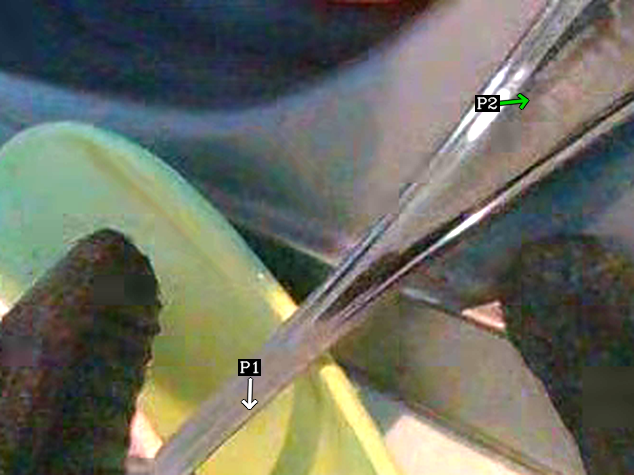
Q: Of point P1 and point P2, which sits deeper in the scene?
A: Point P1
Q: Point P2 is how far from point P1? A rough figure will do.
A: Approximately 0.07 m
